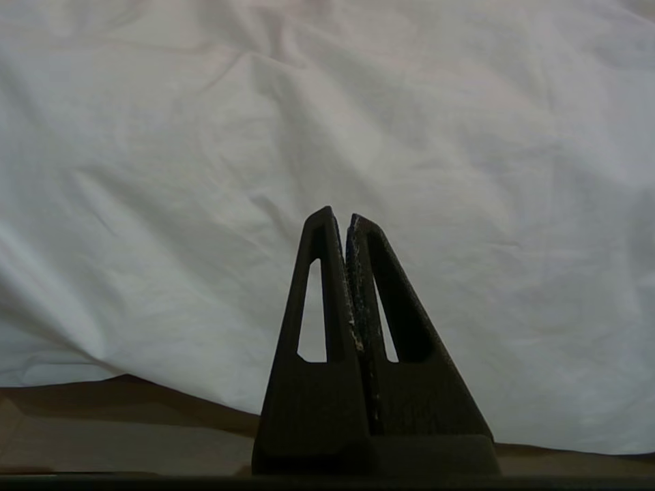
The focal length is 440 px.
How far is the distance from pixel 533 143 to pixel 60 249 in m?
0.338

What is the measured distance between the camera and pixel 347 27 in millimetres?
352

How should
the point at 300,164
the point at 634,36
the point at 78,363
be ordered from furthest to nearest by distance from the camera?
the point at 78,363
the point at 634,36
the point at 300,164

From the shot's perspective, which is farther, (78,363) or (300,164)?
(78,363)

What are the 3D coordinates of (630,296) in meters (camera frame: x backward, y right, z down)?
(-0.303, 0.205, 0.035)

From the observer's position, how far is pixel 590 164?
306mm

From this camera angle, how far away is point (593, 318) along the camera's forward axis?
30.2 cm

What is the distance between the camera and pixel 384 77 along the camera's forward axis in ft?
1.043

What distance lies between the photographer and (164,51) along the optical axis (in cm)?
34.1

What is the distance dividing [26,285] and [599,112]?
1.417 ft

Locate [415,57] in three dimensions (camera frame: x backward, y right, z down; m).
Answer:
(-0.329, 0.065, -0.139)

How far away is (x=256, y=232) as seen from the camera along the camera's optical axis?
305mm

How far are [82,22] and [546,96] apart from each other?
1.242 feet

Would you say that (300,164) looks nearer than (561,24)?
Yes

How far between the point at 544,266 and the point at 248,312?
204 millimetres

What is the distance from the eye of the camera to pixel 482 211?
295mm

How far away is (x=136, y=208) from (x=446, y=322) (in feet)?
0.732

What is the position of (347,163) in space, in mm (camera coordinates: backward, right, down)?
(-292, 13, -54)

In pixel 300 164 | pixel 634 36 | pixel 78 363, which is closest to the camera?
pixel 300 164

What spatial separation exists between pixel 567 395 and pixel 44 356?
0.436 m

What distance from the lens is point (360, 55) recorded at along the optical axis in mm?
329

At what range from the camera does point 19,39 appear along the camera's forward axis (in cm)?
34.9

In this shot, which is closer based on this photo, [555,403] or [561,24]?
[555,403]
